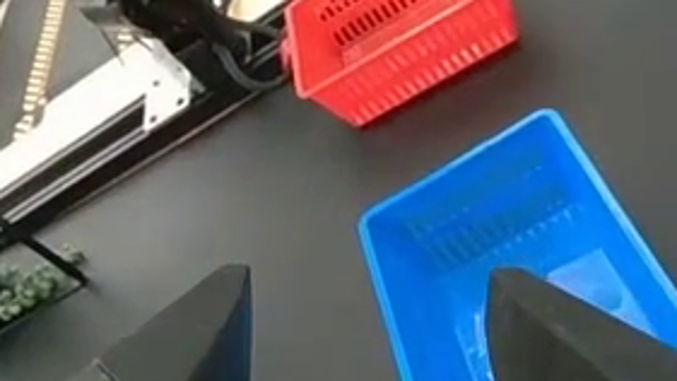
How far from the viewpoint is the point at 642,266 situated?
31.9cm

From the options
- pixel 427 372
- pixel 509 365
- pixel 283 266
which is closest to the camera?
pixel 509 365

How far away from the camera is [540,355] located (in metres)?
0.088

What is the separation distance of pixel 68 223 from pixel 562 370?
68.5cm

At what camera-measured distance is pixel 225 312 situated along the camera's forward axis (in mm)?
88

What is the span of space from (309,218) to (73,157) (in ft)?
1.092

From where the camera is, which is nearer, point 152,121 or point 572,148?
point 572,148

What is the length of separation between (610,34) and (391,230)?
193 mm

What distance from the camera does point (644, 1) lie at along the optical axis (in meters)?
0.481

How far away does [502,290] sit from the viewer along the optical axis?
10.0 centimetres

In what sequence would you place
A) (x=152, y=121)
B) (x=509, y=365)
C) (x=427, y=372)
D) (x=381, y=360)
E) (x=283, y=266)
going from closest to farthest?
(x=509, y=365), (x=427, y=372), (x=381, y=360), (x=283, y=266), (x=152, y=121)

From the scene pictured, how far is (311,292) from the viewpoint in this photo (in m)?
0.488

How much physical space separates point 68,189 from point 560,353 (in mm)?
695

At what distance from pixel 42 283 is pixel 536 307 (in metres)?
0.626

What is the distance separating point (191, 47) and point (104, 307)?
217mm

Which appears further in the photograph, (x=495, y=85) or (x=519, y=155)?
(x=495, y=85)

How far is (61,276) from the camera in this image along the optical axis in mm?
659

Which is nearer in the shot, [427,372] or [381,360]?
[427,372]

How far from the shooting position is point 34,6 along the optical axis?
3933 millimetres

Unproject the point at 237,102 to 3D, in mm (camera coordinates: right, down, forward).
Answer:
(-89, -77, 673)

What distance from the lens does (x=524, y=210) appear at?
1.353 ft

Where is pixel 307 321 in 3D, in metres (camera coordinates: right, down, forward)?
(-0.020, 0.079, 0.475)

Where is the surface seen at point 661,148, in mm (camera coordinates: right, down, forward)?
(167, -22, 412)
